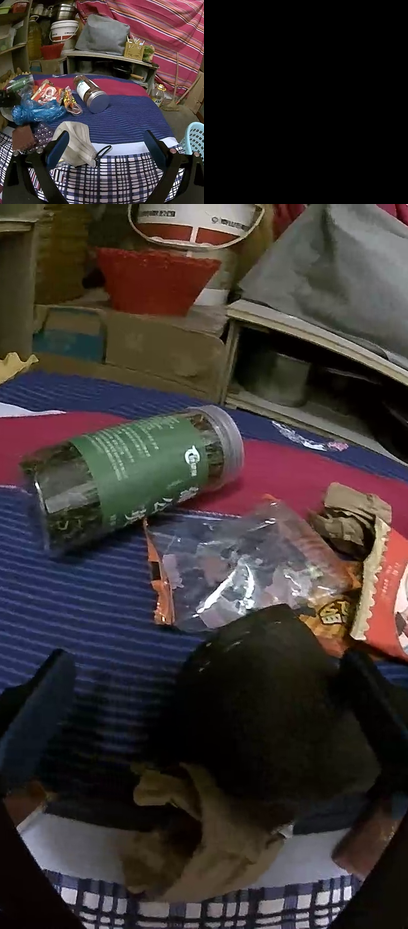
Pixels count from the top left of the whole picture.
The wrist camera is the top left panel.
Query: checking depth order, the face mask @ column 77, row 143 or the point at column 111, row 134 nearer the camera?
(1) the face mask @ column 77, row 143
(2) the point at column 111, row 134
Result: (1)
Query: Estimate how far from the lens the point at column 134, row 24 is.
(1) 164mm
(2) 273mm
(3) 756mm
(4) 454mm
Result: (3)
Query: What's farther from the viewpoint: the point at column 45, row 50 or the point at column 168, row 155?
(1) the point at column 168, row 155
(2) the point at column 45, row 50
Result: (2)
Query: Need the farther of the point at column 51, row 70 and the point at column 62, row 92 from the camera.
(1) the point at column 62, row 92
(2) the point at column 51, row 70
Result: (2)
